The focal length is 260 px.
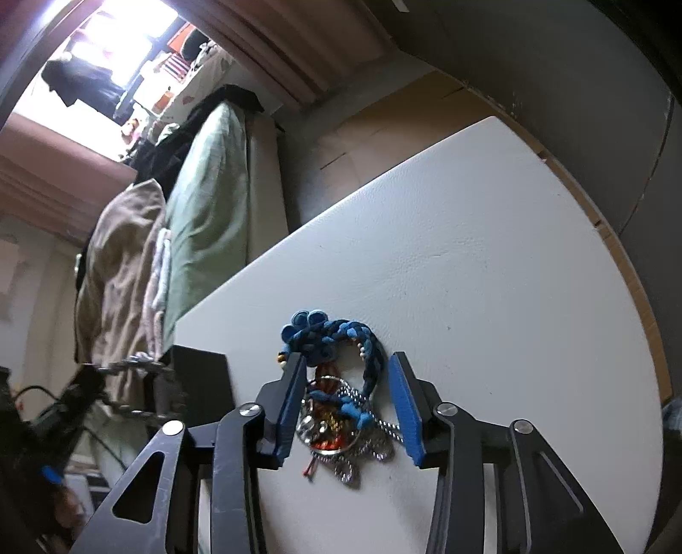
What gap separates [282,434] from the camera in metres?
0.067

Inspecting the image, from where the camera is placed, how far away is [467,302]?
0.126 meters

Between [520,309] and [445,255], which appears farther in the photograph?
[445,255]

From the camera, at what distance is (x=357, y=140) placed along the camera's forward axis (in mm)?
918

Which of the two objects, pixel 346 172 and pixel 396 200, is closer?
pixel 396 200

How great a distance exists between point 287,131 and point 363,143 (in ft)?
2.055

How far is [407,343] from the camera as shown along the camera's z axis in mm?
138

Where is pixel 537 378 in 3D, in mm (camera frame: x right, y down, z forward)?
(92, 46, 91)

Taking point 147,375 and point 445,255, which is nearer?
point 445,255

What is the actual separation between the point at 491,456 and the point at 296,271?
0.179m

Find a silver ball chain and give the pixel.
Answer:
(384, 427)

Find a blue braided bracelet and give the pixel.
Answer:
(341,337)

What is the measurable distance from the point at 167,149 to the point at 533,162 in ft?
3.652

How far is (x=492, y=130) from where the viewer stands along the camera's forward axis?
0.142 meters

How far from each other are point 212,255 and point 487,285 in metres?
0.477

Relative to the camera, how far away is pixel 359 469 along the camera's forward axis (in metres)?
0.125

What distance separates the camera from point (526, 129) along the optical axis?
0.538 metres

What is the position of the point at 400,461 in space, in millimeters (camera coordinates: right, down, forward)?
(32, 100, 115)

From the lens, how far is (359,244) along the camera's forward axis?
0.179m
